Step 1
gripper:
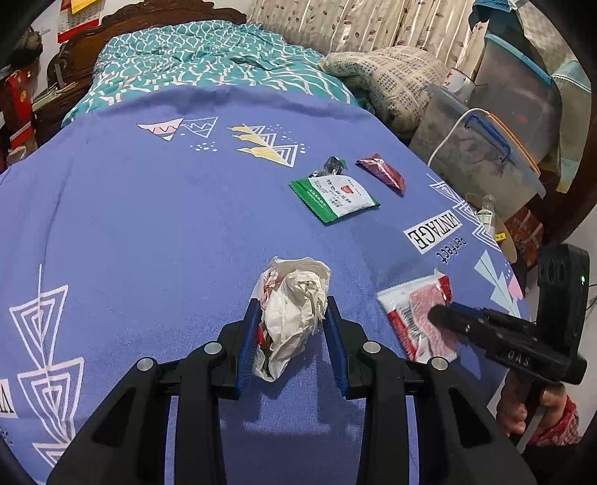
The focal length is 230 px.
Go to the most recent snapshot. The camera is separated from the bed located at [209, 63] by 0.666 meters.
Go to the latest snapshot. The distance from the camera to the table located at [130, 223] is 0.168 meters.
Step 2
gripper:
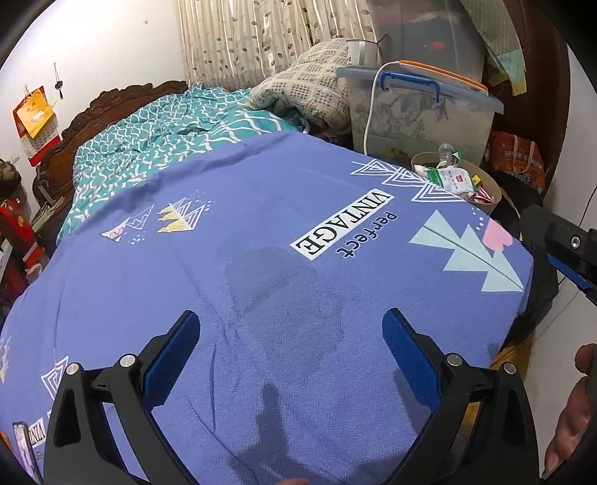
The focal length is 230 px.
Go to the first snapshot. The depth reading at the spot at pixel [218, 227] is 0.190 meters.
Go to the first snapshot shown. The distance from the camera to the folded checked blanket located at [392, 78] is 0.511 meters.
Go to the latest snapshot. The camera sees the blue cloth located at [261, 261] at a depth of 0.249 meters.
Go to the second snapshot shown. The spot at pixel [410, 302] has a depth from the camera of 0.189 meters.
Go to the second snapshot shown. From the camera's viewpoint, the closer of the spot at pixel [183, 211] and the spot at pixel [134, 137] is the spot at pixel [183, 211].
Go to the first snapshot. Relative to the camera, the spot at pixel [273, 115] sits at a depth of 0.387 meters.
